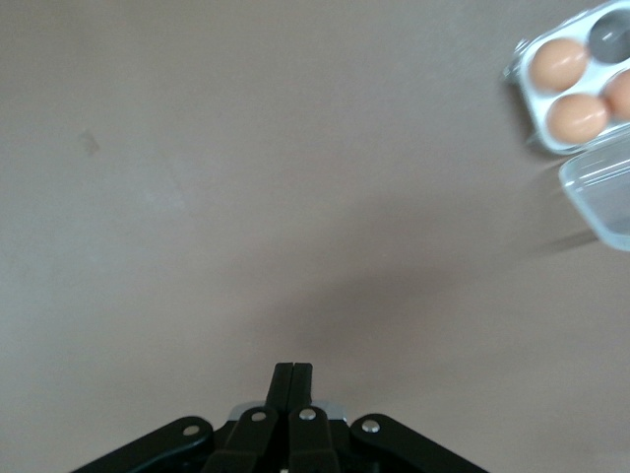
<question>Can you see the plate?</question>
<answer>No</answer>
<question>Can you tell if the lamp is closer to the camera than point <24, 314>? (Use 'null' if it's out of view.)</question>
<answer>null</answer>
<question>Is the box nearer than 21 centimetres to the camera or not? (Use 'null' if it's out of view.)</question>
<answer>No</answer>
